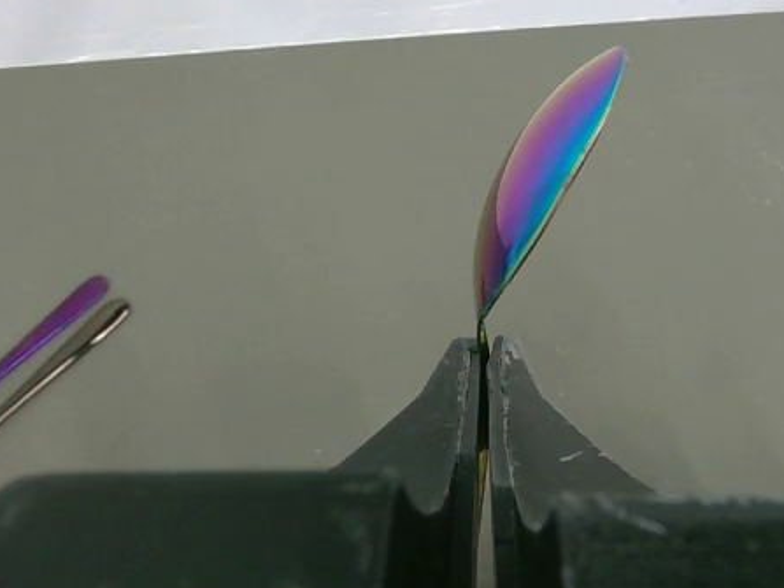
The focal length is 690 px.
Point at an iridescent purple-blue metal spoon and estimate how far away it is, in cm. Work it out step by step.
Location: (546, 171)
Edges: (504, 164), (561, 198)
Apparent size = sqrt((561 - 504)^2 + (198 - 164)^2) = 66 px
Physical size: about 1.2 cm
Depth = focal length * physical size / apparent size = 690 * 1.2 / 66 = 12.5 cm
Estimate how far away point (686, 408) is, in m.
0.40
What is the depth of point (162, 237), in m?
0.36
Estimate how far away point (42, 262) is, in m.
0.34
